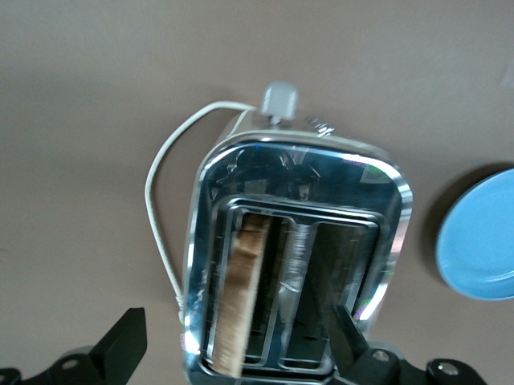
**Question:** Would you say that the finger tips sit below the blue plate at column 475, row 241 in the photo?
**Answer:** Yes.

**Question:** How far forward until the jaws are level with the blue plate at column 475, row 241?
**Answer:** 26.3 centimetres.

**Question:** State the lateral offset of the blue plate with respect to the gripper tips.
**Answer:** Right: 31.0 centimetres.

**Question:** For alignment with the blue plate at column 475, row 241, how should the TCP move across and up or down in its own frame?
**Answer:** Right: 31.0 centimetres, then down: 2.3 centimetres.

